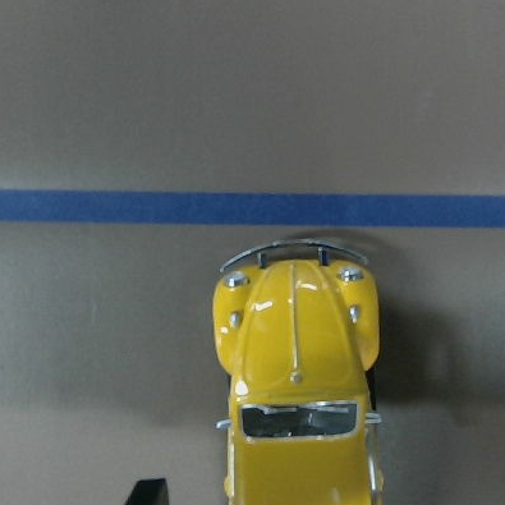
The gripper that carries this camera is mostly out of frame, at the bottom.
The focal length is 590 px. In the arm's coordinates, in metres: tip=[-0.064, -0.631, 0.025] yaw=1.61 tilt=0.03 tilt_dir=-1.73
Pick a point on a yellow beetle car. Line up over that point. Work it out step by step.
Yellow beetle car: pixel (303, 445)
Where the gripper would land: (344, 493)
Offset right in the image ≈ -0.011 m
Offset up in the image ≈ 0.014 m
Image right, in the arm's axes = (cos(yaw), sin(yaw)) = (cos(1.61), sin(1.61)) = (-0.039, 0.999)
Image up, in the arm's axes = (-sin(yaw), cos(yaw)) = (-0.999, -0.039)
Move = offset right · image right + offset up · image up = -0.011 · (-0.039, 0.999) + 0.014 · (-0.999, -0.039) = (-0.014, -0.012) m
New position = tip + move = (-0.064, -0.631) + (-0.014, -0.012) = (-0.078, -0.643) m
Distance to move = √((-0.014)² + (-0.012)²) = 0.018 m
Lined up before the move (within 0.02 m)? 0.018 < 0.02, so yes
